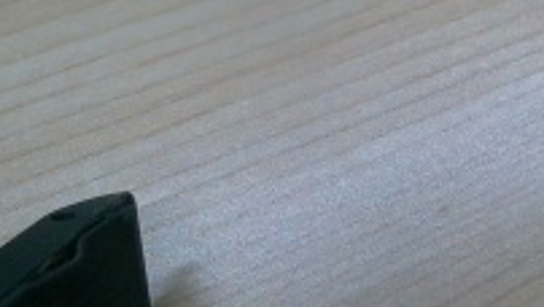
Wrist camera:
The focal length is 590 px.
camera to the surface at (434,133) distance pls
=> Approx. 11.0 cm
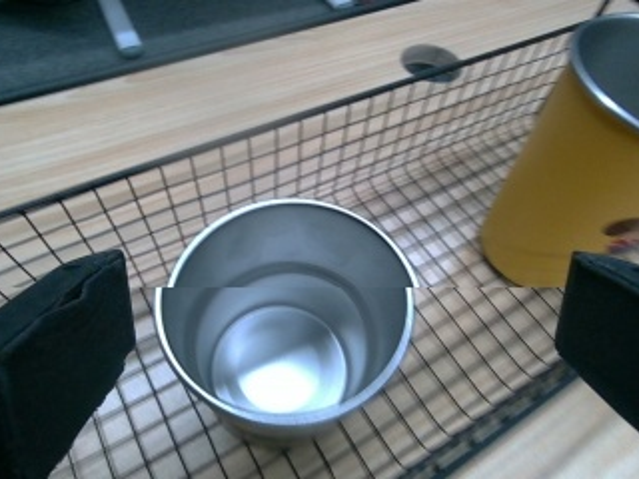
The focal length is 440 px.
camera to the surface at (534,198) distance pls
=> Approx. 19.7 cm
